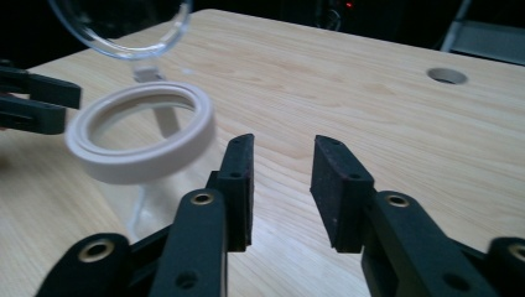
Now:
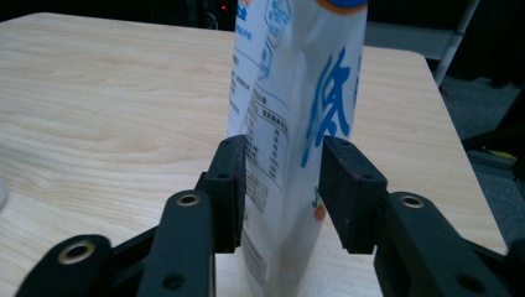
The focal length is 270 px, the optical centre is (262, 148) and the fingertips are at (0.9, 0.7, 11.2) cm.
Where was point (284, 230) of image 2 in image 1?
out of view
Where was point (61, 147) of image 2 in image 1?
[262, 158]
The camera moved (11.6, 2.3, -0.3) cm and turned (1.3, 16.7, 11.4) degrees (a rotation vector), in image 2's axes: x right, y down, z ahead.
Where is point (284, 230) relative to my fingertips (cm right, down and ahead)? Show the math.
Match in image 1: out of view, so can't triangulate
Depth by eye ≈ 9.9 cm
Right of the camera = (x − centre x) × depth ÷ focal length = (284 − 262) × 9.9 ÷ 270 = 0.8 cm
Down from the camera = (y − centre y) × depth ÷ focal length = (230 − 148) × 9.9 ÷ 270 = 3.0 cm
From the fingertips = (right, down, depth) − fingertips = (0.8, 3.0, 9.9) − (0.9, 0.7, 11.2) = (-0.1, 2.3, -1.3) cm
Between the fingers? no
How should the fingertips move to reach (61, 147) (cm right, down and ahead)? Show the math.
Match in image 1: (262, 158)
Lens distortion: small
Without the rotation = (262, 158) rotated by (-1.3, -16.7, -11.4) degrees = (184, 173)
Parallax in x = 184 − 61 = 123 px
Pixels from centre = 184 − 262 = -78 px
Depth = (focal length × move right − pixels from centre × move ahead) ÷ parallax = (270 × 11.6 − (-78) × (-0.3)) ÷ 123 = (3132 − 23.4) ÷ 123 = 3108.6 ÷ 123 = 25.3 cm
Right of the camera ≈ -19.0 cm
Down from the camera ≈ 0.0 cm
From the fingertips = (right, down, depth) − fingertips = (-19.0, 0.0, 25.3) − (0.9, 0.7, 11.2) = (-19.9, -0.7, 14.1) cm
Between the fingers? no
